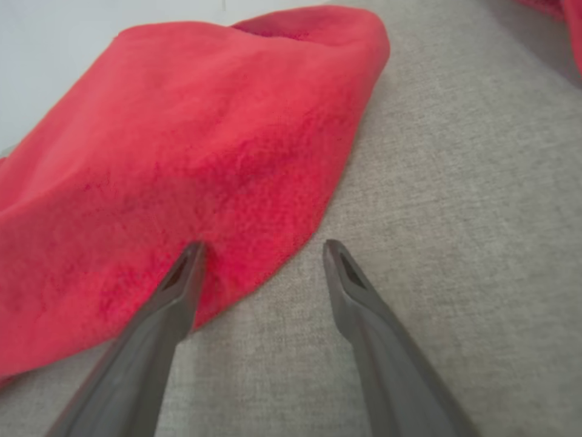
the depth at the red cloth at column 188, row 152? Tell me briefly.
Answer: Roughly 10.1 centimetres.
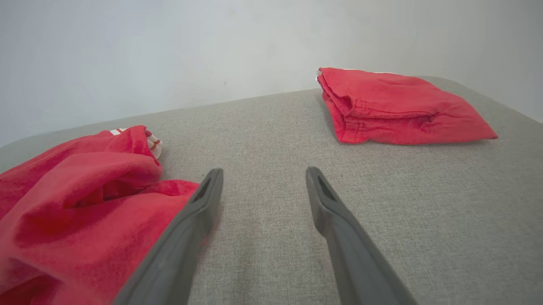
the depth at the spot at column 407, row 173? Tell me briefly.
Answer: Roughly 19.2 centimetres.
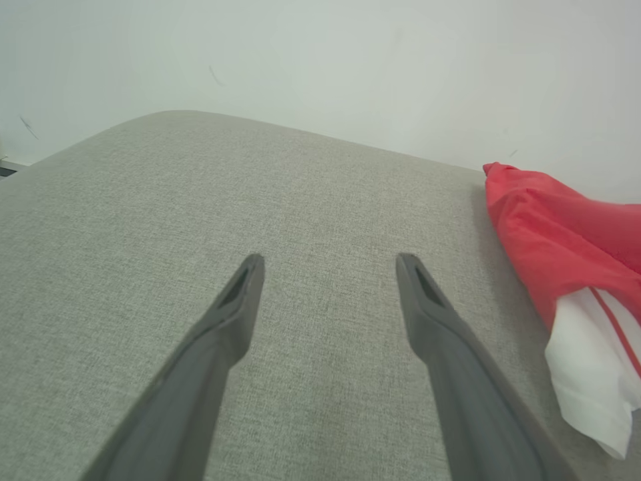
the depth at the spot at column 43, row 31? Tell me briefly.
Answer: Roughly 60.7 centimetres.
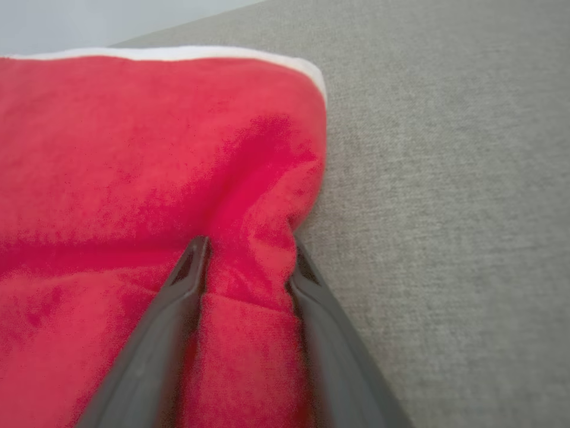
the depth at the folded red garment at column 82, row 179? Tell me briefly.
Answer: Roughly 10.0 centimetres.
